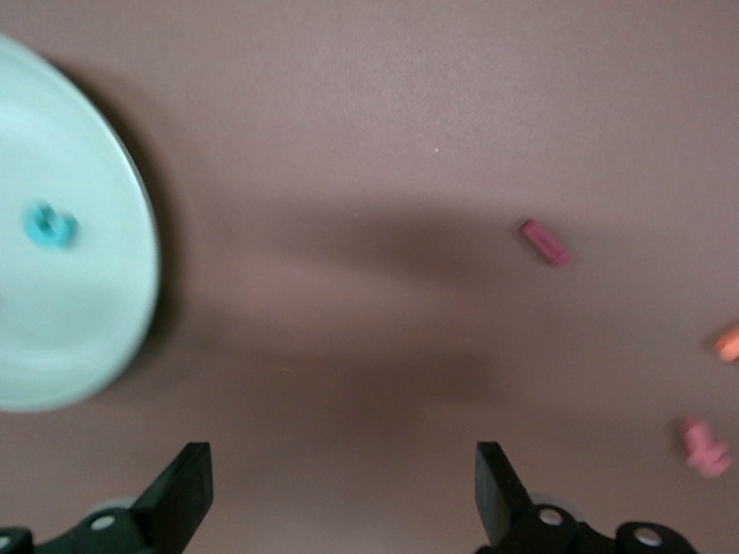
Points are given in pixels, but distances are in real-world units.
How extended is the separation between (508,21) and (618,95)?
2.41 inches

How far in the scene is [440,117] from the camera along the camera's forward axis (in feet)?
0.707

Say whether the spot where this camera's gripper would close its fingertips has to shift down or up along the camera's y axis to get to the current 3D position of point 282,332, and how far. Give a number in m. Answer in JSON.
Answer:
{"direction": "up", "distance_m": 0.033}

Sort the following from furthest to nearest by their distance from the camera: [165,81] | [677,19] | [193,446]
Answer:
[165,81], [677,19], [193,446]

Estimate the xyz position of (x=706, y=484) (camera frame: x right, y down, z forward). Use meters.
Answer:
(0.189, 0.115, 0.252)

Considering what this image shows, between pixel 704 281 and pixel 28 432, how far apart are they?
1.341 ft

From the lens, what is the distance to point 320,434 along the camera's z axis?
268 mm

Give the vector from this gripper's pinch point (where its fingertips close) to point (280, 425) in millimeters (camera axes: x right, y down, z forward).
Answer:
(-46, 24, 105)

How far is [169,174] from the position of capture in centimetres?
23.5

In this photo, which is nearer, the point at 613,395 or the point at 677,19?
the point at 677,19

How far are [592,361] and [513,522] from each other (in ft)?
0.510

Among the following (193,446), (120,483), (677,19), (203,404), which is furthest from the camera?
(120,483)

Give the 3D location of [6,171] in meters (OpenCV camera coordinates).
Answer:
(-0.196, -0.059, 0.237)

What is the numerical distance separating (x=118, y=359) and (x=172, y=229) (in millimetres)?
76

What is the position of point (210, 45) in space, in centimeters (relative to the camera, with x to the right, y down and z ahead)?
(-7.9, -11.6, 21.7)

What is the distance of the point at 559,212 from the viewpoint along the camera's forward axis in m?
0.222

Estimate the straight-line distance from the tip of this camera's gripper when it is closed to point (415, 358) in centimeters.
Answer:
9.4

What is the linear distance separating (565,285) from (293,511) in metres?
0.215

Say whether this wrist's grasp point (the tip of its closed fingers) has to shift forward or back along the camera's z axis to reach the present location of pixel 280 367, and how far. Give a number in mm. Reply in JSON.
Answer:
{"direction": "forward", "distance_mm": 94}

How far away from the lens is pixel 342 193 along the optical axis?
9.04 inches

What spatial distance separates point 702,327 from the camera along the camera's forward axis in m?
0.230

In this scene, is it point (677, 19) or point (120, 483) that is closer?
point (677, 19)

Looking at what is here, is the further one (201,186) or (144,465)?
(144,465)

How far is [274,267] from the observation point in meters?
0.243

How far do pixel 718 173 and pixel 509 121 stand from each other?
4.01 inches

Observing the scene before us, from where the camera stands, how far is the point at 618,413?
0.246 metres

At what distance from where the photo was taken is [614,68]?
0.667 ft
